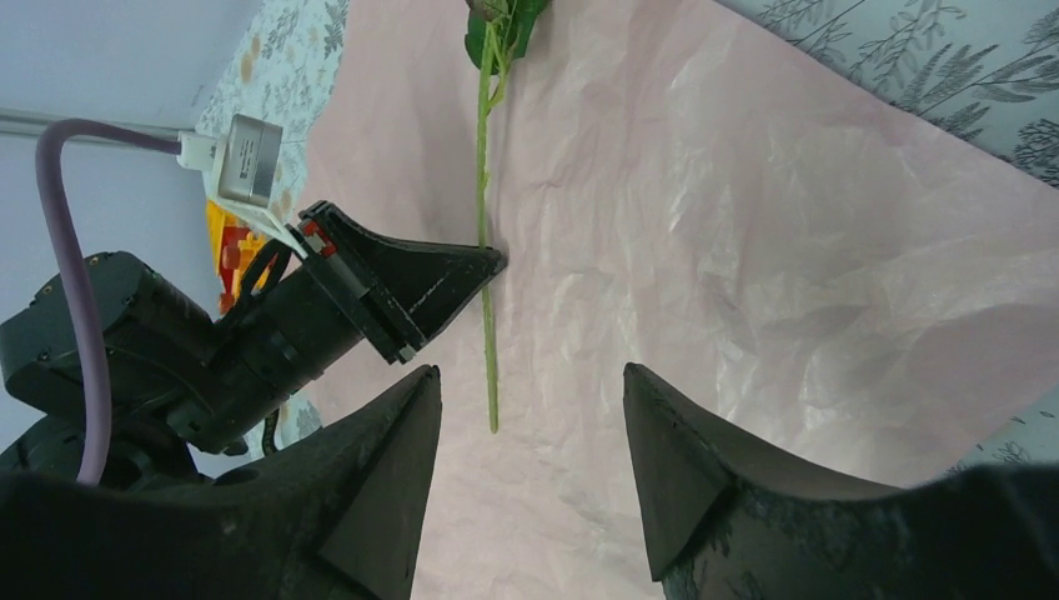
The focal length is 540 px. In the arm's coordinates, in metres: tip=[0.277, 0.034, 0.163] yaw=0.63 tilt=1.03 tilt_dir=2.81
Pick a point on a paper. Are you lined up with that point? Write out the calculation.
Paper: pixel (766, 240)
Spot straight below the gripper: (750, 323)
Error right in the picture ≈ 0.007 m
Error up in the picture ≈ 0.039 m
Picture right, in the arm's axes = (cos(yaw), sin(yaw)) = (cos(0.63), sin(0.63)) = (0.808, 0.589)
Picture up, in the arm's axes = (-sin(yaw), cos(yaw)) = (-0.589, 0.808)
Move = error right × picture right + error up × picture up = 0.007 × (0.808, 0.589) + 0.039 × (-0.589, 0.808) = (-0.017, 0.036) m
Target = tip + move = (0.277, 0.034) + (-0.017, 0.036) = (0.260, 0.070) m
Length of the move = √((-0.017)² + 0.036²) = 0.040 m
Lined up (within 0.02 m)? 0.040 ≥ 0.02, so no
